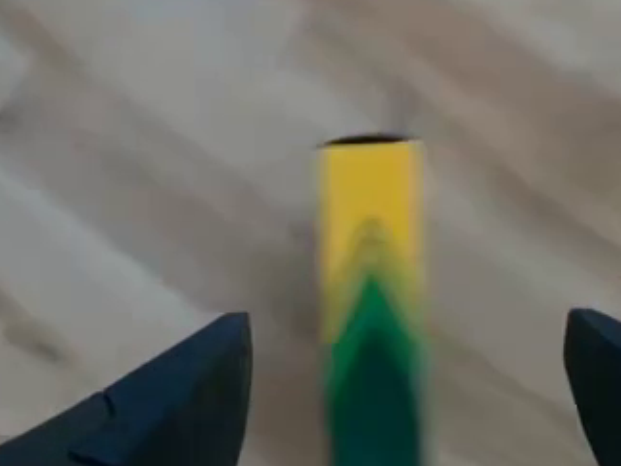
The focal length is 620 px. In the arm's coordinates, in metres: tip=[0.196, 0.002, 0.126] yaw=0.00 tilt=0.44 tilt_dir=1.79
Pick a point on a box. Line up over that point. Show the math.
Box: at (370, 315)
Spot straight below the gripper: (418, 311)
Offset right in the image ~ -0.014 m
Offset up in the image ~ -0.001 m
Image right, in the arm's axes = (cos(yaw), sin(yaw)) = (cos(0.00), sin(0.00)) = (1.000, 0.000)
Image up, in the arm's axes = (-sin(yaw), cos(yaw)) = (0.000, 1.000)
Move = offset right * image right + offset up * image up = -0.014 * (1.000, 0.000) + (-0.001) * (0.000, 1.000) = (-0.014, -0.001) m
New position = tip + move = (0.196, 0.002) + (-0.014, -0.001) = (0.182, 0.001) m
Distance to move = sqrt((-0.014)**2 + (-0.001)**2) = 0.014 m
Already lined up (within 0.02 m)? 0.014 < 0.02, so yes
